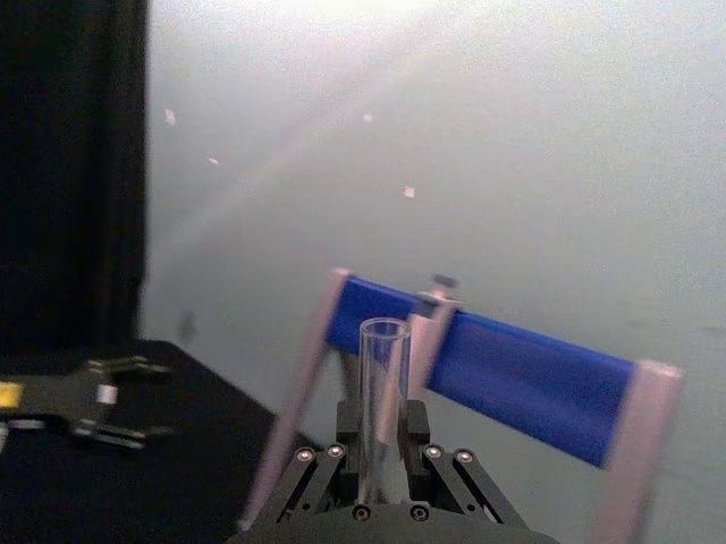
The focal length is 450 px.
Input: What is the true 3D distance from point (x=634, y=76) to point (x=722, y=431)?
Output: Around 28.5 cm, point to point.
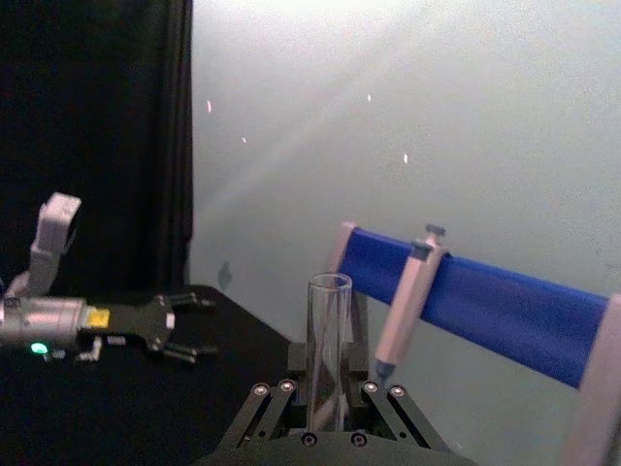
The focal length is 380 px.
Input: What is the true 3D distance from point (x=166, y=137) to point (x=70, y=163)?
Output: Around 23.8 cm, point to point.
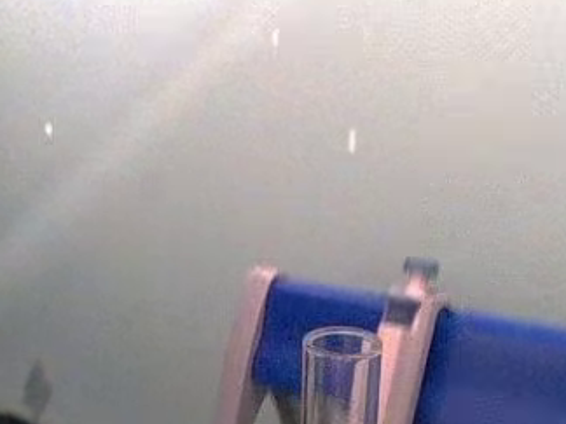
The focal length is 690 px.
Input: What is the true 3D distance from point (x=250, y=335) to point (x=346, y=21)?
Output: Around 24.8 cm, point to point.
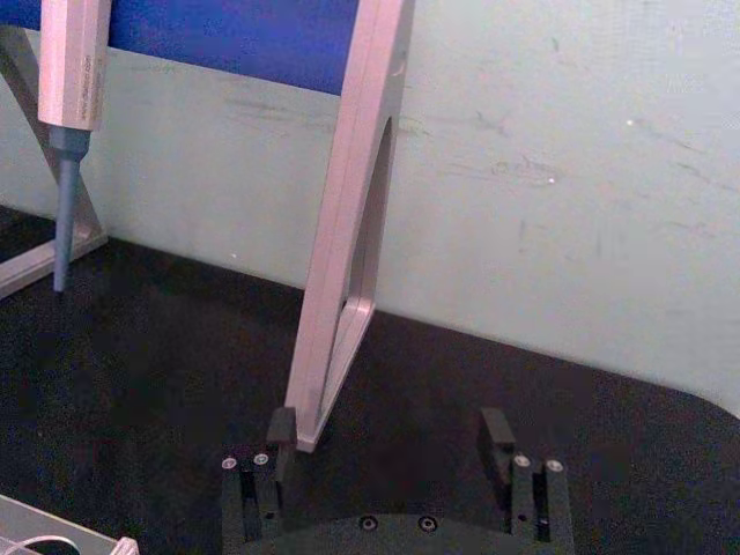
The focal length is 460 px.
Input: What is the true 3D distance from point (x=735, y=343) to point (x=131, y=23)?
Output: Around 49.5 cm, point to point.
